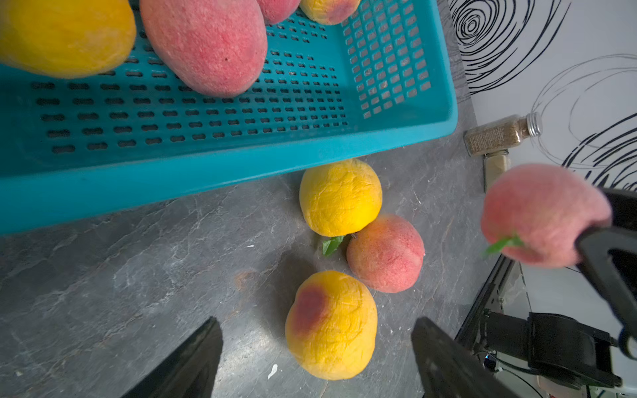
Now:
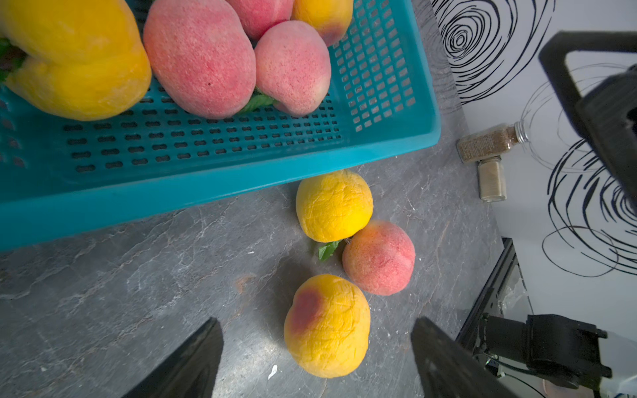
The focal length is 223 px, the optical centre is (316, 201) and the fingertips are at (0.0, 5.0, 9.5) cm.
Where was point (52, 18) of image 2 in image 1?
out of view
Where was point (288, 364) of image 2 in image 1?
[288, 363]
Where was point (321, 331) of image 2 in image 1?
[327, 333]
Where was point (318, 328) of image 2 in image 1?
[323, 329]
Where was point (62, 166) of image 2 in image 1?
[34, 145]
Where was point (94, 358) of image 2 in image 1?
[77, 361]
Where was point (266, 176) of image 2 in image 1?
[270, 163]
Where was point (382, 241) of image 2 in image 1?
[391, 236]
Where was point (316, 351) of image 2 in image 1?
[320, 353]
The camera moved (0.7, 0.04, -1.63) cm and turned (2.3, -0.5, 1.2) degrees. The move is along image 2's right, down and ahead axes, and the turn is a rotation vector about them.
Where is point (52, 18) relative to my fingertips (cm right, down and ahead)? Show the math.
Match in image 1: out of view, so can't triangulate
Estimated depth ~ 10.1 cm
Right of the camera ~ -12.0 cm
Down from the camera ~ -7.8 cm
From the fingertips = (right, down, depth) - fingertips = (-12.0, -7.8, 10.1) - (0.0, 5.0, 9.5) = (-12.0, -12.8, 0.6) cm
Between the fingers? no
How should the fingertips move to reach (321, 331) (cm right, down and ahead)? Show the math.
Match in image 1: (327, 333)
Lens distortion: small
With the camera's turn undone = (327, 333) rotated by (-2.3, 0.5, -1.2) degrees = (332, 345)
Disparity in y = 345 - 331 = 14 px
Pixels from centre = 345 - 201 = 144 px
Depth = (focal length * move down - pixels from centre * move ahead) / disparity = (223 * 0.04 - 144 * (-1.63)) / 14 = (8.92 - (-234.72)) / 14 = 243.64 / 14 = 17.4 cm
Right of the camera ~ 0.4 cm
Down from the camera ~ 9.5 cm
From the fingertips = (right, down, depth) - fingertips = (0.4, 9.5, 17.4) - (0.0, 5.0, 9.5) = (0.4, 4.5, 7.9) cm
Between the fingers? no
